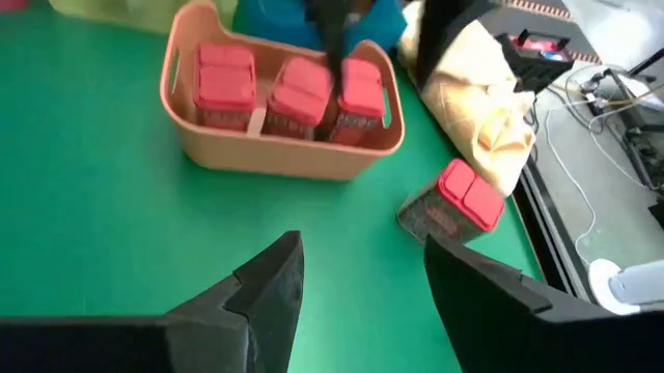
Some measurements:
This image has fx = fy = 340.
Give your best guess for how wide the red-lidded box at pixel (454,210) is. Give it in cm. about 8.9 cm
For my depth test, please say which of the red-lidded box at pixel (454,210) and the yellow cloth is the farther object. the yellow cloth
